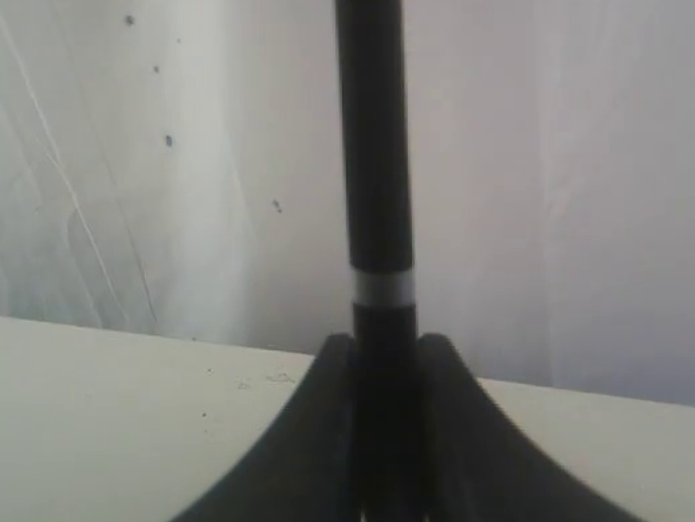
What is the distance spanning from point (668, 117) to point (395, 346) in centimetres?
39.5

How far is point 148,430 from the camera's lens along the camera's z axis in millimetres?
503

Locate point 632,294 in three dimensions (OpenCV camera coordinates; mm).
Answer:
(217, 25, 501)

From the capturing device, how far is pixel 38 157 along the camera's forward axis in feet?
2.201

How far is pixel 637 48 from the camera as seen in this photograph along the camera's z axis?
404 millimetres

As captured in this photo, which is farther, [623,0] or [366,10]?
[623,0]

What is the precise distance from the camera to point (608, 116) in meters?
0.432

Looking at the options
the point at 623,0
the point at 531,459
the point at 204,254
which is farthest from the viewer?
the point at 204,254

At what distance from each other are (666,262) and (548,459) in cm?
44.9

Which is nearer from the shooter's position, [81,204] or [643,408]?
[643,408]

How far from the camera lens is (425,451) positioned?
10.0cm

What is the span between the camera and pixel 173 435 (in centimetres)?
49.3

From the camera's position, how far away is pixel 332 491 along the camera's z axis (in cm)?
7.5

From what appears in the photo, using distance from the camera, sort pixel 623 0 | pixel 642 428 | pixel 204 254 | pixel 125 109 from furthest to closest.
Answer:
1. pixel 204 254
2. pixel 125 109
3. pixel 642 428
4. pixel 623 0

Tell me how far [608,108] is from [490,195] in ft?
0.348

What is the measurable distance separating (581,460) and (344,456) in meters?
0.382

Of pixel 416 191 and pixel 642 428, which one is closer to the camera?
pixel 642 428

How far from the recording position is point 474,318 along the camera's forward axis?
1.857 ft

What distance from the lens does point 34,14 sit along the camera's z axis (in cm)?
57.2

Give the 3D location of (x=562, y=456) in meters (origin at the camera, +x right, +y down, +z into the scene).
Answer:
(0.135, 0.122, 0.423)

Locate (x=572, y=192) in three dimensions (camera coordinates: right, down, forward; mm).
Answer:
(163, -49, 472)

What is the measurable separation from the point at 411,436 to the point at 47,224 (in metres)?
0.704

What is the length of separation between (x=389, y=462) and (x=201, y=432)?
0.415m
